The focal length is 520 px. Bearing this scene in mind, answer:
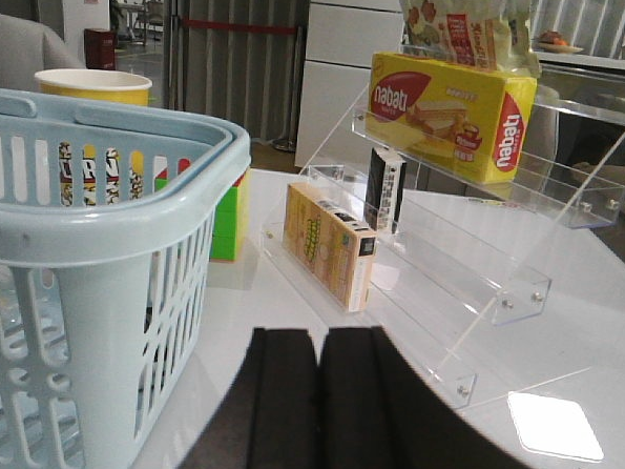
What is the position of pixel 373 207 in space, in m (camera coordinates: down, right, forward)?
(-0.026, 0.060, 0.509)

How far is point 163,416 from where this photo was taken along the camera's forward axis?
363 millimetres

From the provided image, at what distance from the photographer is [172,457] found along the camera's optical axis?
33.2 centimetres

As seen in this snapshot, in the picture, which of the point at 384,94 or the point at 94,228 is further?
the point at 384,94

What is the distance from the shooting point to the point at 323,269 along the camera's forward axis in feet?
1.752

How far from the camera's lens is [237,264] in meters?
0.582

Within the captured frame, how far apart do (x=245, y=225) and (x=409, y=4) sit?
1.017 feet

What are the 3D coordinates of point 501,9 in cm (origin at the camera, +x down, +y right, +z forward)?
(-19.8, 16.7, 45.8)

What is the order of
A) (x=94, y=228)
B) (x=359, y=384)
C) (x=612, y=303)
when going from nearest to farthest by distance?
(x=359, y=384) → (x=94, y=228) → (x=612, y=303)

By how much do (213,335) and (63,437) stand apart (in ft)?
0.593

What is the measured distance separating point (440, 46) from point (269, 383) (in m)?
0.511

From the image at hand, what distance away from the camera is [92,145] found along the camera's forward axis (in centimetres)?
40.4

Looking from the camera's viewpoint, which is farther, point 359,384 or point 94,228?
point 94,228

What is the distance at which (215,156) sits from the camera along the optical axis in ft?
1.048

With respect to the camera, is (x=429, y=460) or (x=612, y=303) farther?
(x=612, y=303)

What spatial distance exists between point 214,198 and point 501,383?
30.2cm

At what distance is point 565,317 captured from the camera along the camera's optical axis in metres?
0.555

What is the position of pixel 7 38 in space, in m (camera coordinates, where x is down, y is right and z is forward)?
(-0.589, -0.916, 1.553)

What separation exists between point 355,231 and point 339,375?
1.259 ft

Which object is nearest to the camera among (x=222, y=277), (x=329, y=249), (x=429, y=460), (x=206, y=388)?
(x=429, y=460)

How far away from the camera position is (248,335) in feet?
1.509

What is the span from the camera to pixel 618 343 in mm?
516

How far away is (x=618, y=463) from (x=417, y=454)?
37.9cm
